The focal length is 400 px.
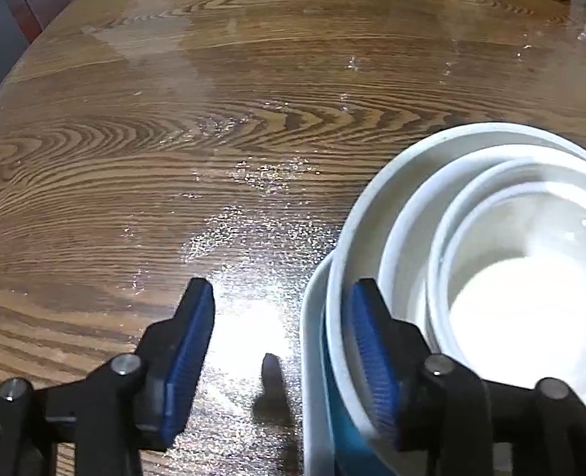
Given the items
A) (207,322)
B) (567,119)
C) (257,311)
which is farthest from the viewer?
(567,119)

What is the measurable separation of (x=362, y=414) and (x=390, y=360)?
0.084 ft

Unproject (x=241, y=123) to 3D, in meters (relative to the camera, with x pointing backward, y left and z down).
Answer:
(-0.239, 0.032, -0.072)

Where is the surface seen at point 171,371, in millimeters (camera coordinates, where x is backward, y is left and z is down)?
(-81, 26, 30)

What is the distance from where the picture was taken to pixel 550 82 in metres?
0.239

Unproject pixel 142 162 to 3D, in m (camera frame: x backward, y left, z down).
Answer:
(-0.232, 0.095, -0.046)

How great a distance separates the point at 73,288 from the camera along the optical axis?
0.199 metres

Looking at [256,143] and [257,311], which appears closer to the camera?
[257,311]

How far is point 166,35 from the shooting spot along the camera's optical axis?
0.291m

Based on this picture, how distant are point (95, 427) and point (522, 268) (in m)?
0.149

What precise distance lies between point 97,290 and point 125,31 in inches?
9.65

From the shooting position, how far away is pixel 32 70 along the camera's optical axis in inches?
11.63

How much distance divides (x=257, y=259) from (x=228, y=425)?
0.084 meters

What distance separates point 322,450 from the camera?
0.451 feet

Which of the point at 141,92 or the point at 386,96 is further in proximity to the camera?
the point at 141,92

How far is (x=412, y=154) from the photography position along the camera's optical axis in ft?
0.433

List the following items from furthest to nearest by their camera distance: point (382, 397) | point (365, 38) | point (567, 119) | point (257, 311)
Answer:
point (365, 38) > point (567, 119) > point (257, 311) > point (382, 397)

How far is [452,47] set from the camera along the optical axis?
0.260 metres

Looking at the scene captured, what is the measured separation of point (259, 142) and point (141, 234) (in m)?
0.088

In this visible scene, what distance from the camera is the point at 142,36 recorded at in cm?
29.5

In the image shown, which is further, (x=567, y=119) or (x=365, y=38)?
(x=365, y=38)

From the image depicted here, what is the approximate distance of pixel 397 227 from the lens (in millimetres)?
123

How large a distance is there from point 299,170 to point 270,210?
29mm
